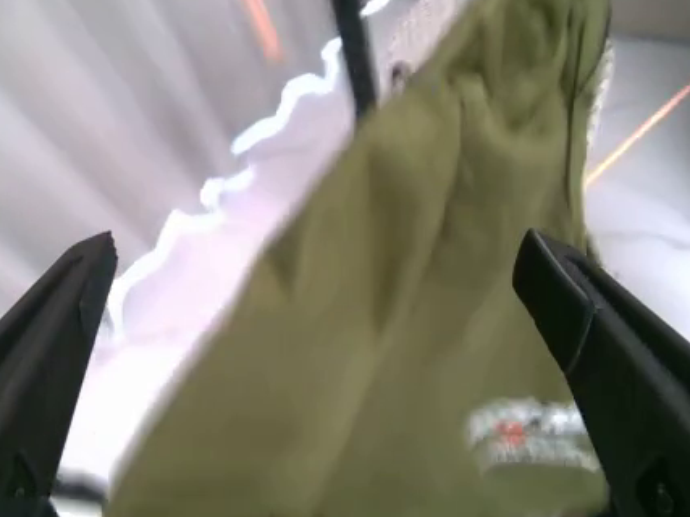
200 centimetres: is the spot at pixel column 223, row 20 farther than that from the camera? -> no
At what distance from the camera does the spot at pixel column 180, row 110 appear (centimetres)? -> The depth is 132.2 centimetres.
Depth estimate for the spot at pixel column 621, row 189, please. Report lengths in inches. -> 52.7 inches.
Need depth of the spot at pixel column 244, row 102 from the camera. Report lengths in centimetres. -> That's 154.1 centimetres.
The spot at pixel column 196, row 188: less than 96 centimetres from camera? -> no
